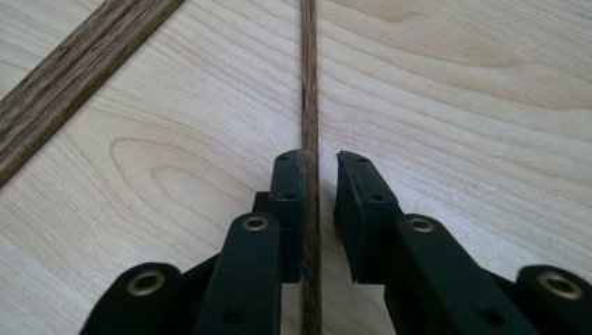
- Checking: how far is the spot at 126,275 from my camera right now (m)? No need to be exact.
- 0.06 m or so.
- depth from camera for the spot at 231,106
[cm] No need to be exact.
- About 13 cm.
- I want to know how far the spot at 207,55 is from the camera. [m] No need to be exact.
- Approximately 0.14 m.
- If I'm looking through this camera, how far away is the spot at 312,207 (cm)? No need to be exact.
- The spot at 312,207 sits about 9 cm away.
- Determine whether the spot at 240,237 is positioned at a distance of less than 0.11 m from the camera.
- yes
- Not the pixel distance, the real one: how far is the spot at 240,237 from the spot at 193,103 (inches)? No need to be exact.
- Estimated: 3 in.
